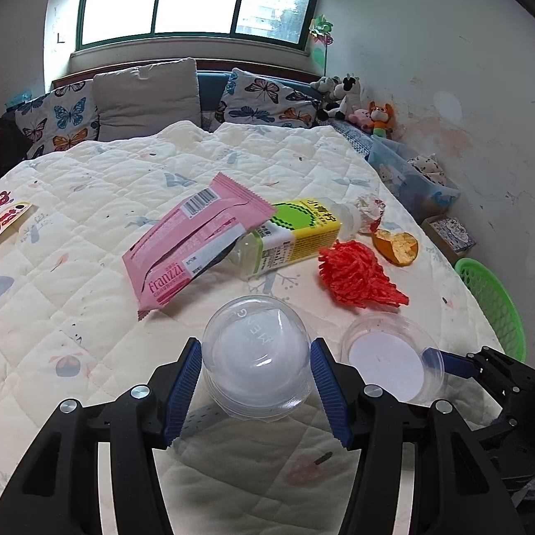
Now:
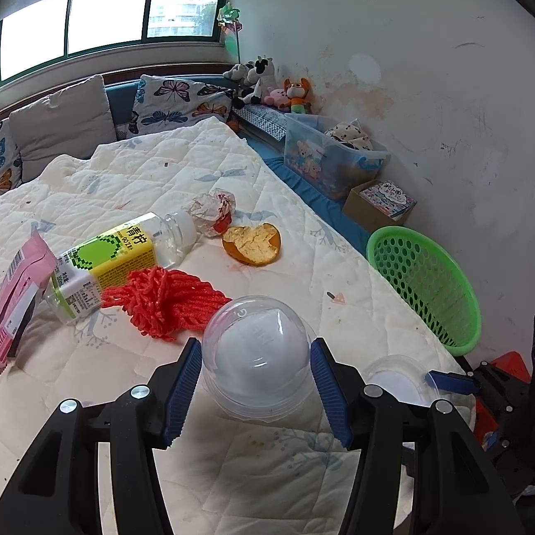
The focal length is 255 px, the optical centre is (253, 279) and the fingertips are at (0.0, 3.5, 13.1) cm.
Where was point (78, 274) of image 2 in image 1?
[280, 231]
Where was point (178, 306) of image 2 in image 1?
[372, 279]
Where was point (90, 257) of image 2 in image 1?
[288, 219]
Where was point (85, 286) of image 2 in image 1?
[284, 244]
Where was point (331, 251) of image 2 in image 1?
[441, 267]
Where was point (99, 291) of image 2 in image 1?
[289, 253]
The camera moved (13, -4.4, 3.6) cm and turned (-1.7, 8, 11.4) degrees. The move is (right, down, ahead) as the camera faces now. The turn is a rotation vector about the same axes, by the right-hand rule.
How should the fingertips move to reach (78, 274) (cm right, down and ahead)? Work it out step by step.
Match in image 1: (280, 231)
Lens distortion: too large to triangulate
Depth: about 17.6 cm
Right of the camera: about -14.6 cm
Down from the camera: about -0.4 cm
Offset = (right, down, depth) - fingertips = (-14.6, -0.4, 17.6) - (0.0, 3.5, 13.1) = (-14.6, -3.9, 4.5) cm
Between the fingers? no
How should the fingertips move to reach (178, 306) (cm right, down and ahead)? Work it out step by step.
Match in image 1: (372, 279)
Lens distortion: too large to triangulate
Depth: about 18.6 cm
Right of the camera: about -5.7 cm
Down from the camera: about 2.0 cm
Offset = (right, down, depth) - fingertips = (-5.7, 2.0, 18.6) - (0.0, 3.5, 13.1) = (-5.7, -1.5, 5.5) cm
Between the fingers? no
